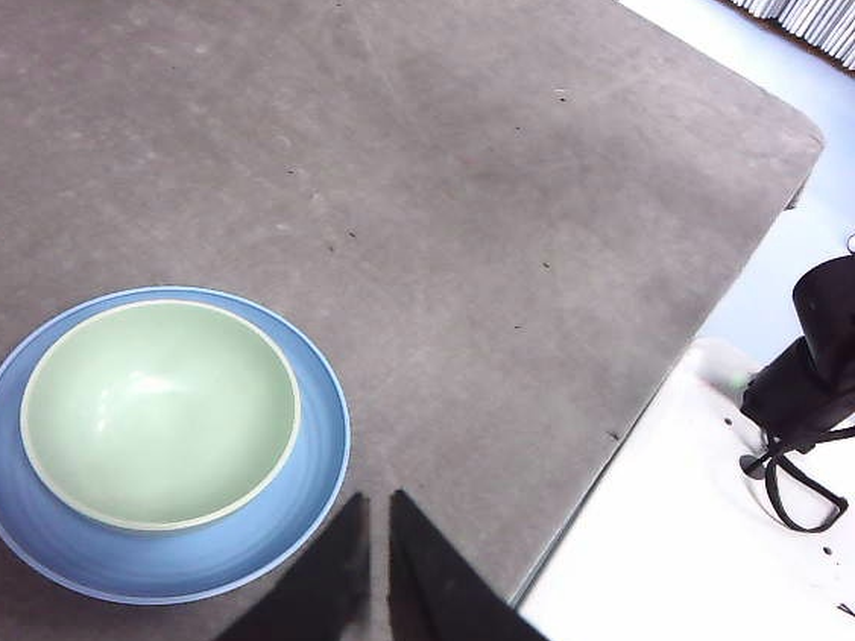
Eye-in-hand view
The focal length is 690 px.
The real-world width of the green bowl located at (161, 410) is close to 14 centimeters.
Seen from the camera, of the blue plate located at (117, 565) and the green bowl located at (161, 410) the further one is the green bowl.
